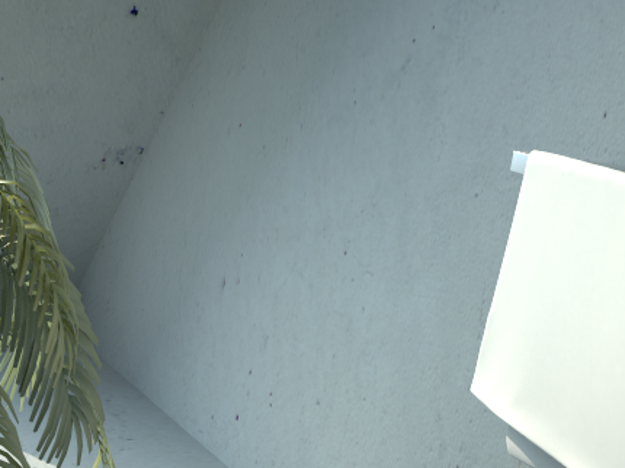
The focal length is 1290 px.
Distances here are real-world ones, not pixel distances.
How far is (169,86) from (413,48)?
1.04m

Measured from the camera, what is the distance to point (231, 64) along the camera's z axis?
9.89 feet

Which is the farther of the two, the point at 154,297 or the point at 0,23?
the point at 154,297

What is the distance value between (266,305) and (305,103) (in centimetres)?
44

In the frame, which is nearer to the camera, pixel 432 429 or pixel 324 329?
pixel 432 429

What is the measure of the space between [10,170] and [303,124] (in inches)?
25.5

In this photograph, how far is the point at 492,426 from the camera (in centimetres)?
209

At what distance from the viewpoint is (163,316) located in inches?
128

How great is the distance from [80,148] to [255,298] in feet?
2.55

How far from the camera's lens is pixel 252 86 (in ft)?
9.57

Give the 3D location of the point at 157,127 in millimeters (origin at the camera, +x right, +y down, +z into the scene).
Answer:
(-396, -275, 3354)

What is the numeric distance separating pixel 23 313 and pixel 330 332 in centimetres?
77

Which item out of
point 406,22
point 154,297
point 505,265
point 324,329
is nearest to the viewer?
point 505,265

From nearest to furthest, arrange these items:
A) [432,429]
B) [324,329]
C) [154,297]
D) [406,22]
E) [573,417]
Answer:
[573,417], [432,429], [406,22], [324,329], [154,297]

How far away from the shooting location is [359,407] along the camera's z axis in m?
2.43

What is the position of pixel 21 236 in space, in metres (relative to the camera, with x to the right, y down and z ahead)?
(-0.41, 0.00, 1.83)

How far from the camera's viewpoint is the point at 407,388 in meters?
2.30

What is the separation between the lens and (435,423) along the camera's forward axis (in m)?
2.22

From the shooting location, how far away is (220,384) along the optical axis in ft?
9.66

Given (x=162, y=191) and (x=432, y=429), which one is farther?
(x=162, y=191)

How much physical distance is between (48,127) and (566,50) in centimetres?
163

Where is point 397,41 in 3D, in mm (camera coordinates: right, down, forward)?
(160, -361, 2415)

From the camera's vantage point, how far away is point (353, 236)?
8.19 feet
